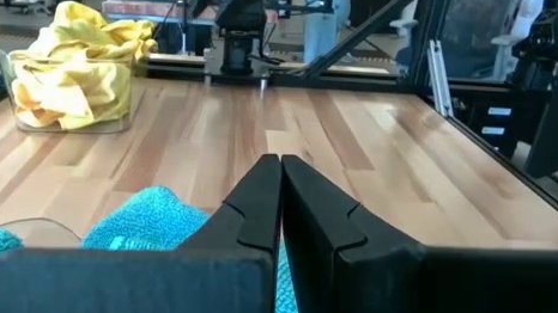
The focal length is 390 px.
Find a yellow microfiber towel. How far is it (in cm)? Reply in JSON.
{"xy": [71, 72], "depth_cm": 49.6}
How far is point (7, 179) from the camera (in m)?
0.410
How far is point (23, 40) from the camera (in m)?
3.927
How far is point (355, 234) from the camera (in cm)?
6.2
